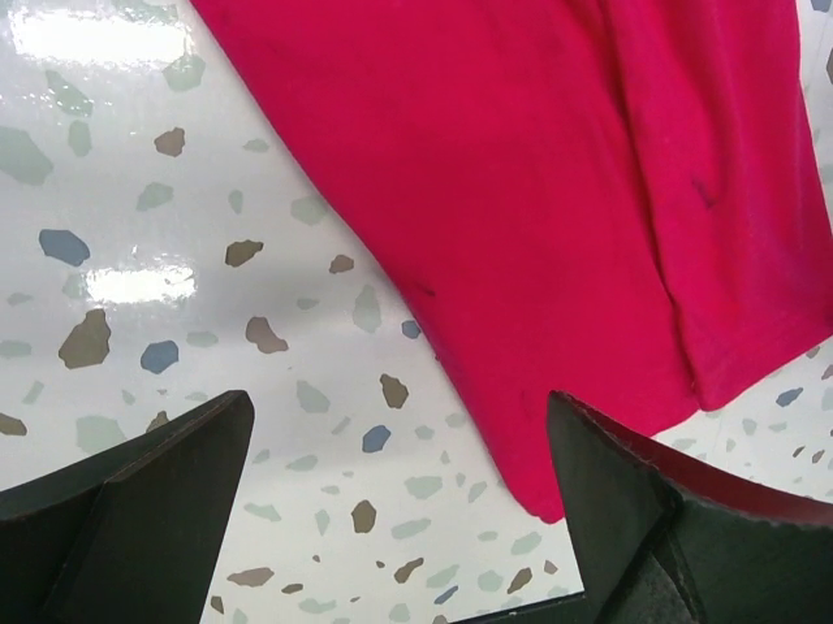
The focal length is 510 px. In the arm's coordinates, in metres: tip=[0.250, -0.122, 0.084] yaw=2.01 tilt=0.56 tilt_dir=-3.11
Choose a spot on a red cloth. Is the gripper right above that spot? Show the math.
Red cloth: at (577, 181)
Going straight down, the gripper lands at: (361, 317)
Gap right in the image ≈ 0.093 m
Gap up in the image ≈ 0.056 m
Image right, in the arm's axes = (cos(yaw), sin(yaw)) = (cos(2.01), sin(2.01)) = (-0.425, 0.905)
Image up, in the arm's axes = (-sin(yaw), cos(yaw)) = (-0.905, -0.425)
Move = gap right · image right + gap up · image up = 0.093 · (-0.425, 0.905) + 0.056 · (-0.905, -0.425) = (-0.090, 0.060) m
Goal = tip + move = (0.250, -0.122) + (-0.090, 0.060) = (0.160, -0.062) m
Length of the move = √((-0.090)² + 0.060²) = 0.108 m
Lined up (within 0.02 m)? 0.108 ≥ 0.02, so no
